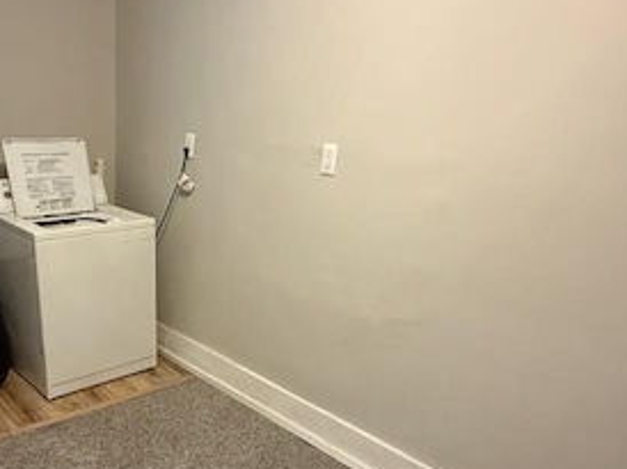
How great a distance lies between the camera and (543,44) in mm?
1689

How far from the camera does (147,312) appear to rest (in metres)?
2.71

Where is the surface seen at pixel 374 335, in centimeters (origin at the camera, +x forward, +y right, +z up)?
(211, 21, -39)

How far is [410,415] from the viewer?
79.9 inches

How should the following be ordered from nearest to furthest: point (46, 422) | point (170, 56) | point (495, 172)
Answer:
point (495, 172) < point (46, 422) < point (170, 56)

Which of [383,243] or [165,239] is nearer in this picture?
[383,243]

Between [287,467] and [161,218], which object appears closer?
[287,467]

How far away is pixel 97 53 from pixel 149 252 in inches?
46.3

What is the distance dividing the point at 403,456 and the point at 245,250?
1.09 m

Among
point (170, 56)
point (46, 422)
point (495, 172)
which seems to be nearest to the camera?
point (495, 172)

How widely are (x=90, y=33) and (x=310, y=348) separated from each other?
2.03 metres

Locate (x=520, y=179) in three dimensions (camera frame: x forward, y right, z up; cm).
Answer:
(174, 57, 13)

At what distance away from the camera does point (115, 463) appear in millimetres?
1979

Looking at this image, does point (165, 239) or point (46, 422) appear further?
point (165, 239)

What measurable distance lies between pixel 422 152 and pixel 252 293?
101 cm

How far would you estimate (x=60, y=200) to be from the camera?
2.71 m

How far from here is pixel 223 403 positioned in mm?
2547

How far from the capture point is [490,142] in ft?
5.89

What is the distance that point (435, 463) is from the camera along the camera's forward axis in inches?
77.5

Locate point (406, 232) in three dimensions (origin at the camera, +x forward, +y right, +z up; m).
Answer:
(1.99, 0.29, -0.01)

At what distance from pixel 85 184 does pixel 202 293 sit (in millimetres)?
823

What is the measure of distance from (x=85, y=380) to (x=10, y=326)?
475mm

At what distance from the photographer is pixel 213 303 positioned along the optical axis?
2.72m
